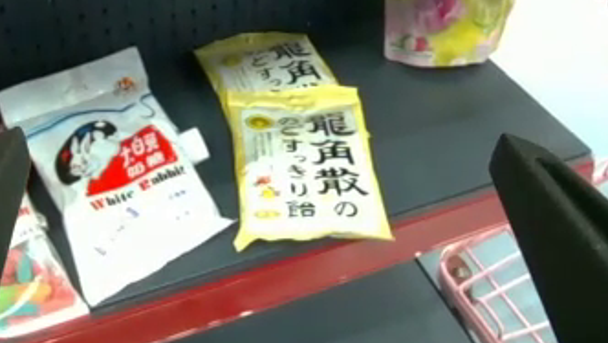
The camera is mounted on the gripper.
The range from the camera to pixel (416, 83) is 693 mm.
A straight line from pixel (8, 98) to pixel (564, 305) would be 512 mm long.
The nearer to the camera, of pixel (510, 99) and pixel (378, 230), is pixel (378, 230).
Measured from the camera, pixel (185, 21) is 649 mm away.
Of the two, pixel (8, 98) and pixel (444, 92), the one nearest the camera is pixel (8, 98).
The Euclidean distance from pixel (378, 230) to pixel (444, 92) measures 236 mm.
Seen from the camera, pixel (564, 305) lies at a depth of 106 mm.
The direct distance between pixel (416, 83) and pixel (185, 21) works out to 265 mm.
